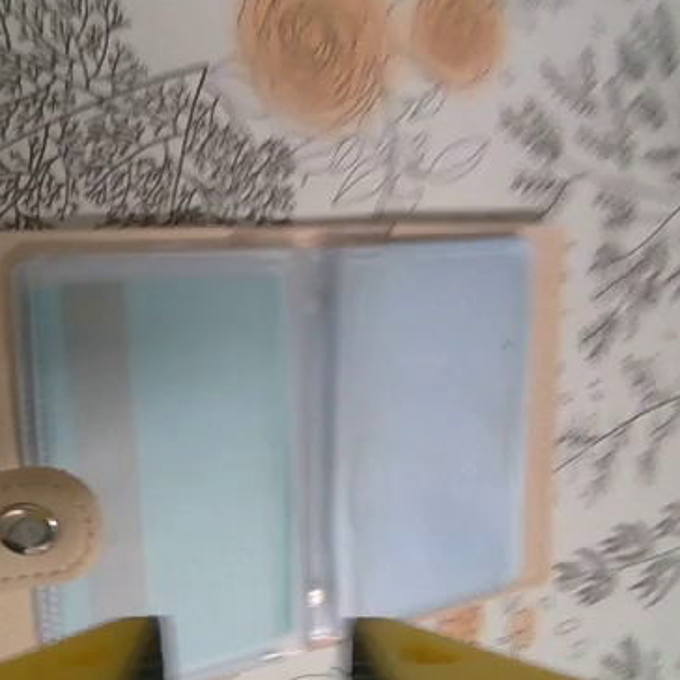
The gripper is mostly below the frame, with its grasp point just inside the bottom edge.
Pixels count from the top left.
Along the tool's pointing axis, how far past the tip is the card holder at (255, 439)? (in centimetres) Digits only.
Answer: 7.0
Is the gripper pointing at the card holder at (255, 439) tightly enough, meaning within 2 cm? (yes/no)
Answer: Yes.
